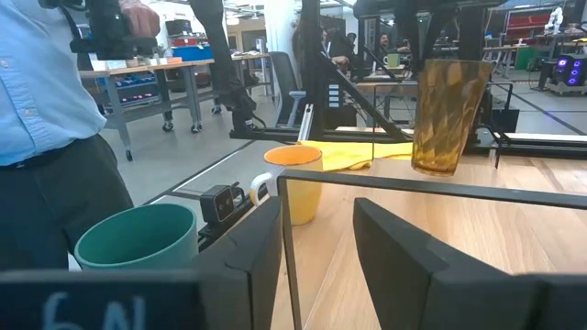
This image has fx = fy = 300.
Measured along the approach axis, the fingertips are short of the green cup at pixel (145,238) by 13.5 cm.
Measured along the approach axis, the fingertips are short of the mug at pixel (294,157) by 34.5 cm.
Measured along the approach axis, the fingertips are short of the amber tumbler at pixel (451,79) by 33.8 cm.
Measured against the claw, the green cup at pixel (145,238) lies left.
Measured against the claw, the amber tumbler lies right.
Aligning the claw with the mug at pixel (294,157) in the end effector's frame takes 1.0 cm to the left and 9.6 cm down.
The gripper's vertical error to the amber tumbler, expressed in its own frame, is 2.3 cm up.
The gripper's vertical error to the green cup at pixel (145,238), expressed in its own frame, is 10.3 cm down.
